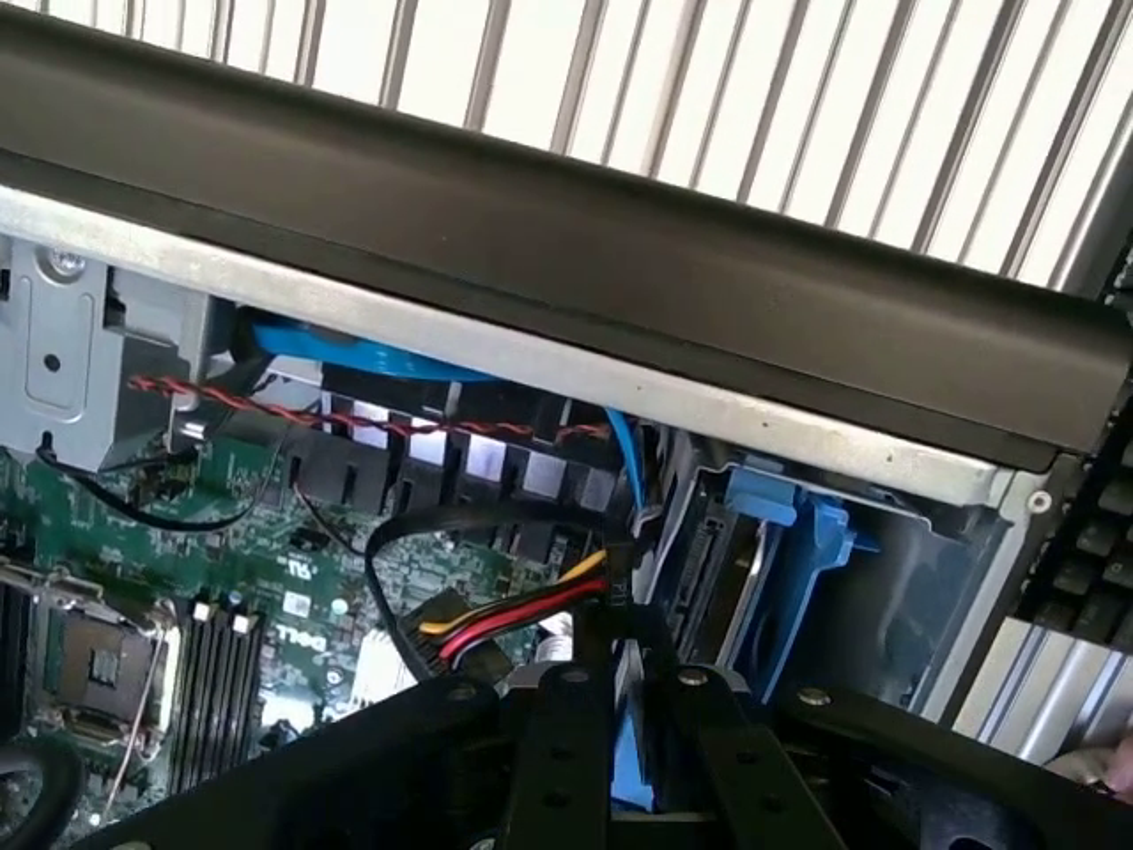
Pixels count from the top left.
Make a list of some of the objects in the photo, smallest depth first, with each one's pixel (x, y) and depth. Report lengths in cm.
blue plastic bracket: [751, 493], 16.7 cm
blue cable: [370, 356], 16.7 cm
red twisted wire: [169, 386], 17.2 cm
blue plastic bracket: [822, 539], 19.2 cm
metal drive bracket: [73, 335], 23.8 cm
black power cable: [468, 517], 24.1 cm
black power cable: [101, 494], 31.8 cm
green circuit board: [310, 597], 34.9 cm
cpu socket: [103, 666], 36.9 cm

